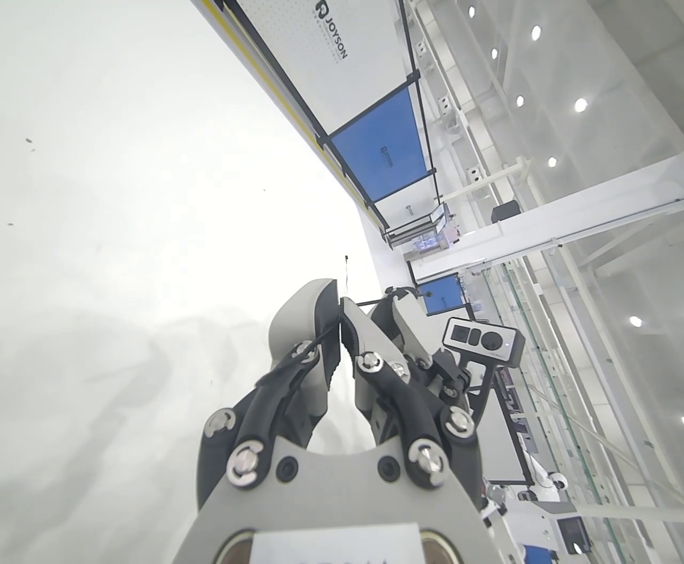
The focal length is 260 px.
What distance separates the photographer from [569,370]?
4076 mm

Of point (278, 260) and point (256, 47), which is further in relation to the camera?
point (256, 47)

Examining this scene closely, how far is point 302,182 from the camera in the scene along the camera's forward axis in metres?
0.419

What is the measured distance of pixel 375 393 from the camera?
82 millimetres

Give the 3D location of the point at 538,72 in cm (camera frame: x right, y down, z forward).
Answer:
(290.1, -327.7, 336.1)

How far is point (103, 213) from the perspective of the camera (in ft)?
0.474

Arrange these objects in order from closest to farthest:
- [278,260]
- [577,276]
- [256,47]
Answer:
[278,260] < [256,47] < [577,276]

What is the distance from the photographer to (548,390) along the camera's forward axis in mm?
4295

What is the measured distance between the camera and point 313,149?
7.476 feet

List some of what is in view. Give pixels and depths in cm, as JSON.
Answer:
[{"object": "white table", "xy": [133, 159], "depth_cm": 17.0}]

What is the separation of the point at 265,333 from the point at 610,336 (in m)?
5.293

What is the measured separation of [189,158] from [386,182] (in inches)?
124.42

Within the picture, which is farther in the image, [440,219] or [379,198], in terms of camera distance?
[440,219]

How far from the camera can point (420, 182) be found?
10.115 feet

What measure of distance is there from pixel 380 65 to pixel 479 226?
3.126 metres

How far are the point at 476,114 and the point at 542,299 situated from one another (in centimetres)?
352.2

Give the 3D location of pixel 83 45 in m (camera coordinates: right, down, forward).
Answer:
(-0.177, -0.177, 0.157)

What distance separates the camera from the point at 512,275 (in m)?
4.466
